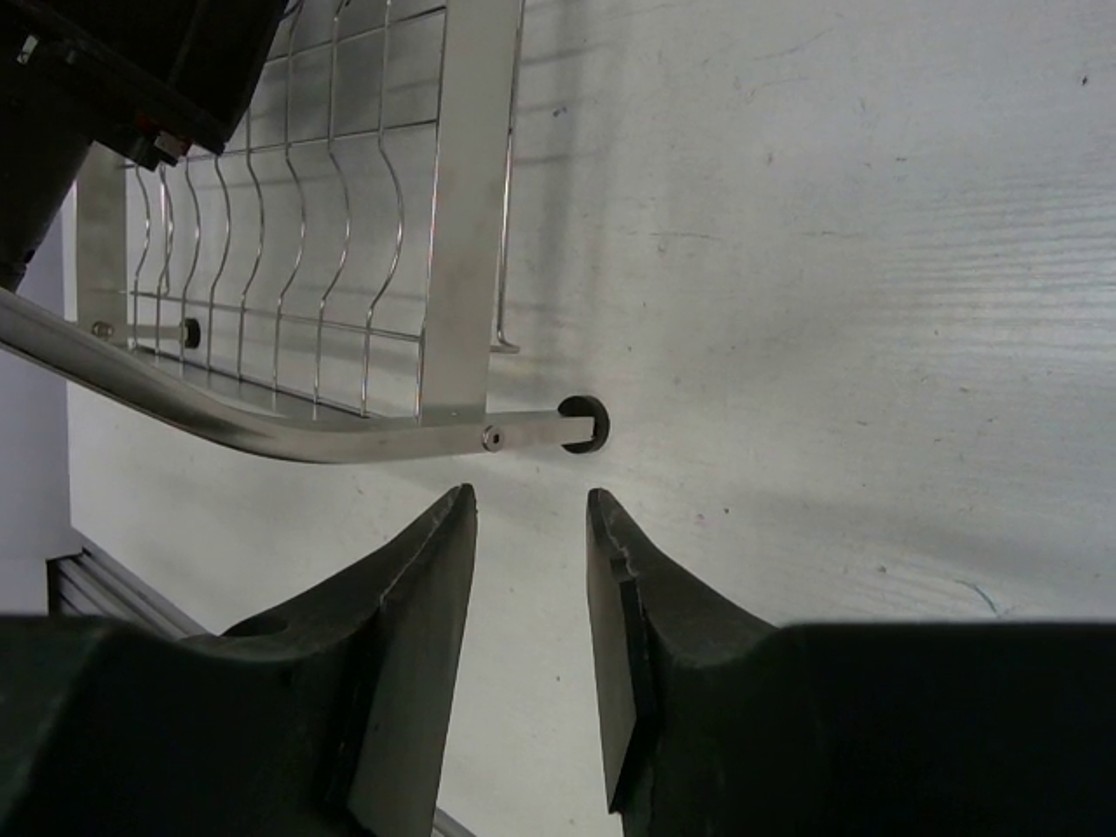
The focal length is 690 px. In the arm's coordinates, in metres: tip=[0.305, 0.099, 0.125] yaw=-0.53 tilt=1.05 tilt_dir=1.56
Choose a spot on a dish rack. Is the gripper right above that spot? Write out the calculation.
Dish rack: at (292, 295)
Going straight down, the gripper lands at: (749, 472)
Gap right in the picture ≈ -0.300 m
Gap up in the picture ≈ 0.089 m
Picture right, in the arm's axes = (cos(yaw), sin(yaw)) = (cos(-0.53), sin(-0.53)) = (0.863, -0.506)
Picture up, in the arm's axes = (-sin(yaw), cos(yaw)) = (0.506, 0.863)
Move = gap right × picture right + gap up × picture up = -0.300 × (0.863, -0.506) + 0.089 × (0.506, 0.863) = (-0.214, 0.229) m
Goal = tip + move = (0.305, 0.099) + (-0.214, 0.229) = (0.091, 0.328) m
Length of the move = √((-0.214)² + 0.229²) = 0.313 m
Lined up (within 0.02 m)? 0.313 ≥ 0.02, so no
